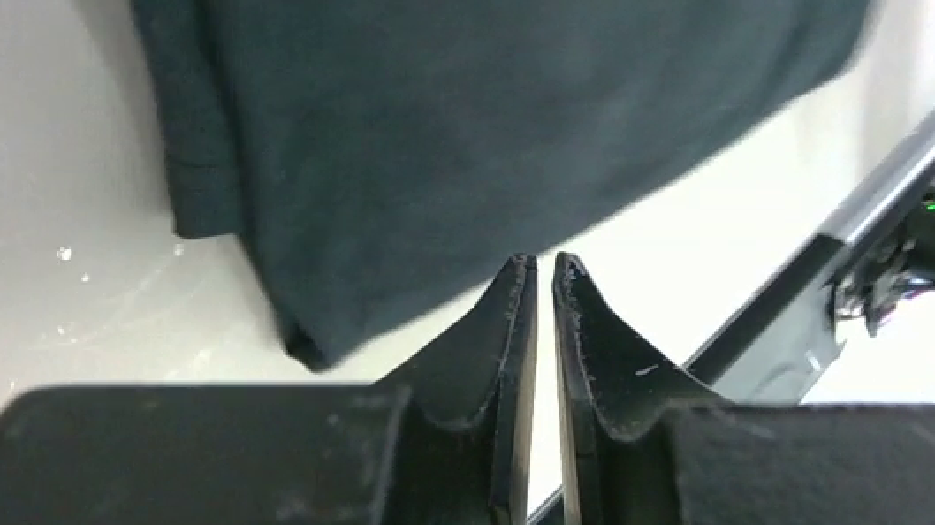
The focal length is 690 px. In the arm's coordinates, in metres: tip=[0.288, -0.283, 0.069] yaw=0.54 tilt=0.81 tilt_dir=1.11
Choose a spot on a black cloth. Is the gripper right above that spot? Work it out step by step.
Black cloth: at (456, 2)
Where the gripper would land: (441, 204)
Gap right in the picture ≈ 0.005 m
Gap up in the picture ≈ 0.052 m
Picture right, in the arm's axes = (cos(yaw), sin(yaw)) = (cos(0.54), sin(0.54)) = (0.858, 0.514)
Picture up, in the arm's axes = (-sin(yaw), cos(yaw)) = (-0.514, 0.858)
Move = gap right * picture right + gap up * picture up = 0.005 * (0.858, 0.514) + 0.052 * (-0.514, 0.858) = (-0.022, 0.047) m
Goal = tip + move = (0.288, -0.283) + (-0.022, 0.047) = (0.266, -0.236) m
Length of the move = sqrt((-0.022)^2 + 0.047^2) = 0.052 m
Lined up (within 0.02 m)? 0.052 >= 0.02, so no
